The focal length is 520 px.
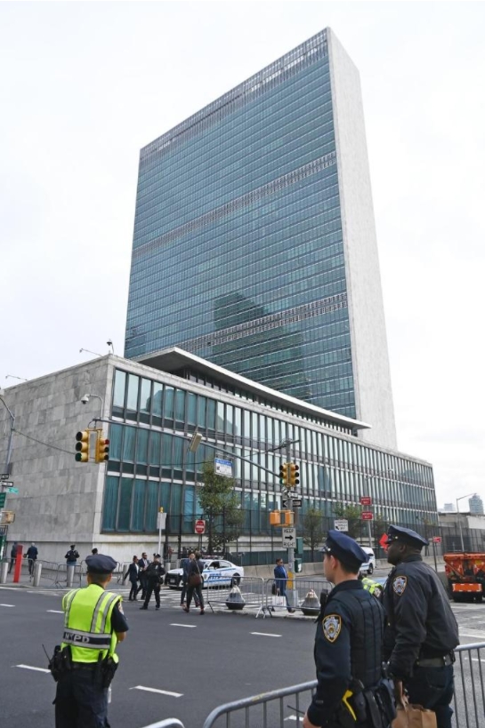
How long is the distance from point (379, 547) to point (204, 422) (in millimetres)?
31670

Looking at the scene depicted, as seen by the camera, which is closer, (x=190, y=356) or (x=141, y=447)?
(x=141, y=447)

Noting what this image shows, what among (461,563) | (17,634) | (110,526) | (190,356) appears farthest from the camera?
(190,356)

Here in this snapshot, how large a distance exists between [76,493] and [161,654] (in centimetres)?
2513

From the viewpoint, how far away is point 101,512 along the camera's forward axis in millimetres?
32219

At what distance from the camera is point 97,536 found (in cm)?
3161

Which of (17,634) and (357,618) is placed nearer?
(357,618)

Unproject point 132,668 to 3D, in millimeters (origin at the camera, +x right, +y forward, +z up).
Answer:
(-1869, 8797, -5169)

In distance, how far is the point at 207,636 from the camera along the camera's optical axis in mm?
12359

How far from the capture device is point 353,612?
3.12m

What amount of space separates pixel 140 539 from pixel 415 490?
55033mm

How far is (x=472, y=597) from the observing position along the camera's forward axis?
71.6 ft

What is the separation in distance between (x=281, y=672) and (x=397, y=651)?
5741 mm

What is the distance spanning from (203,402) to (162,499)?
8864 mm

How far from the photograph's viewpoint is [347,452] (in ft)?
206

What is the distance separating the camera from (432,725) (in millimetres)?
3988

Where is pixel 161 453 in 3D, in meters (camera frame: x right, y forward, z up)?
(-5.88, 37.72, -6.53)

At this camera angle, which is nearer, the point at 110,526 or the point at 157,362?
the point at 110,526

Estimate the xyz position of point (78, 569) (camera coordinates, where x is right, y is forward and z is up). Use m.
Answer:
(-9.51, 30.16, -11.93)

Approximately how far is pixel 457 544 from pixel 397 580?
69902mm

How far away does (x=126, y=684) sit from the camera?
25.8 feet

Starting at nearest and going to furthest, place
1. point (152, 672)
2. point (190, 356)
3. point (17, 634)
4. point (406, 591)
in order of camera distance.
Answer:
1. point (406, 591)
2. point (152, 672)
3. point (17, 634)
4. point (190, 356)

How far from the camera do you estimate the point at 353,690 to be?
306cm
